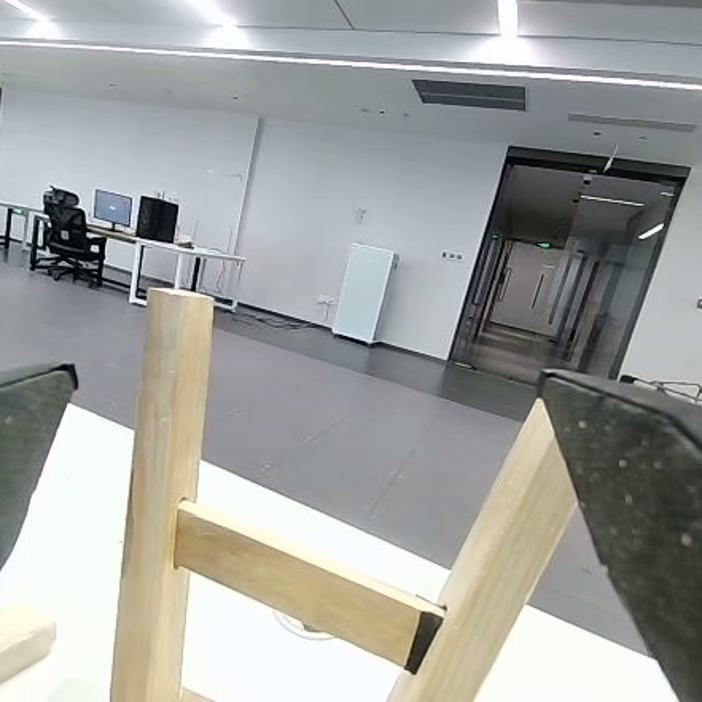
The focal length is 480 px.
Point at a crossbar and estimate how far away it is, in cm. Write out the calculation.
Location: (300, 573)
Opposite edges: (175, 528), (429, 641)
Size in the image = √((429 − 175)² + (641 − 528)²) = 278 px
Physical size ≈ 10.5 cm
Depth = focal length × physical size ÷ size in the image = 480 × 10.5 ÷ 278 = 18.1 cm
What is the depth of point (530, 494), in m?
0.15
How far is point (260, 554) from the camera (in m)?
0.19
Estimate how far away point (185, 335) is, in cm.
19.2
